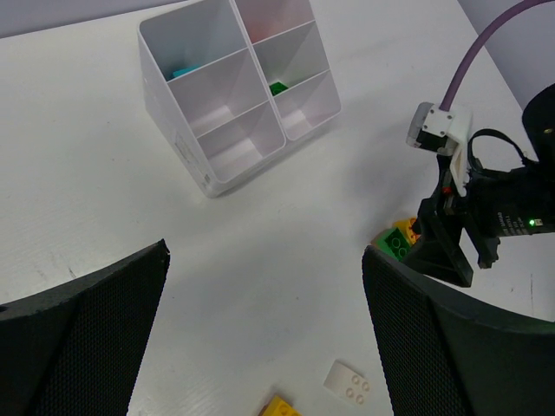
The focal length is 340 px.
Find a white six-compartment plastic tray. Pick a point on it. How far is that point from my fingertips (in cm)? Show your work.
Where the fingertips would meet: at (262, 250), depth ≈ 14.9 cm
White six-compartment plastic tray: at (218, 114), depth ≈ 43.3 cm
Forward = object depth - fingertip depth = 43.3 - 14.9 = 28.4 cm
Right of the fingertips ≈ -6.7 cm
Down from the fingertips ≈ -13.9 cm
Straight-line distance = sqrt(forward^2 + right^2 + down^2) = sqrt(28.4^2 + (-6.7)^2 + (-13.9)^2) = 32.3 cm
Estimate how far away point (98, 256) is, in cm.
35.3
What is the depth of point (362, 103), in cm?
52.2
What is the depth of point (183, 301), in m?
0.372
